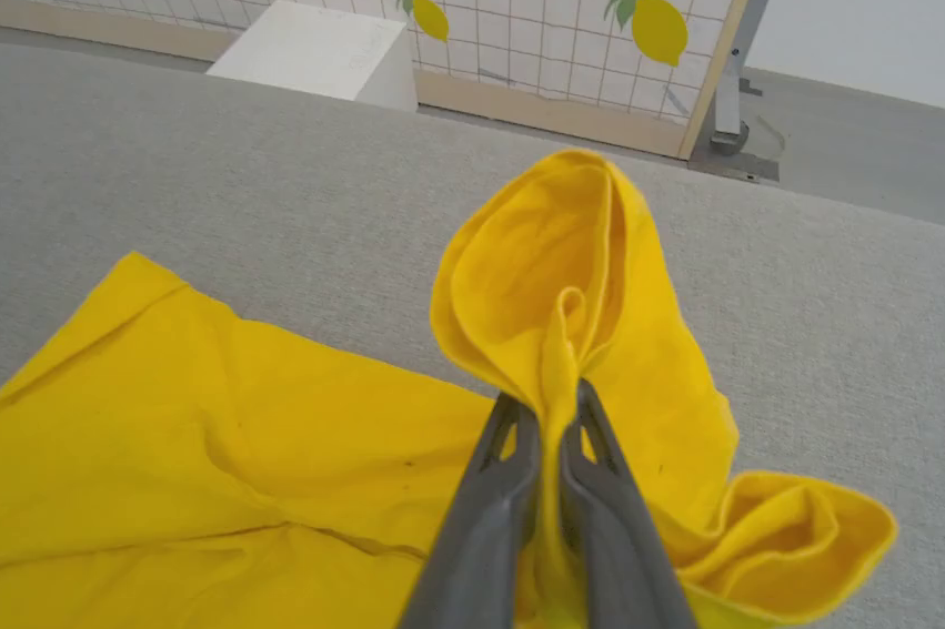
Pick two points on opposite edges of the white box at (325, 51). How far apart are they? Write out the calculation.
Physical size ≈ 24.8 cm
Endpoints: (241, 36), (412, 67)
Apparent size = √((412 - 241)² + (67 - 36)²) = 174 px
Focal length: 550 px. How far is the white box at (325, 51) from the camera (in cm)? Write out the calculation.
Depth = focal length × physical size / apparent size = 550 × 24.8 / 174 = 78.4 cm
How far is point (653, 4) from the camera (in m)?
0.720
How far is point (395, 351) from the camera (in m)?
0.276
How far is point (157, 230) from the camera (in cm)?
30.9
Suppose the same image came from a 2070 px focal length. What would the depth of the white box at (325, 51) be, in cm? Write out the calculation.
Depth = focal length × physical size / apparent size = 2070 × 24.8 / 174 = 295.0 cm
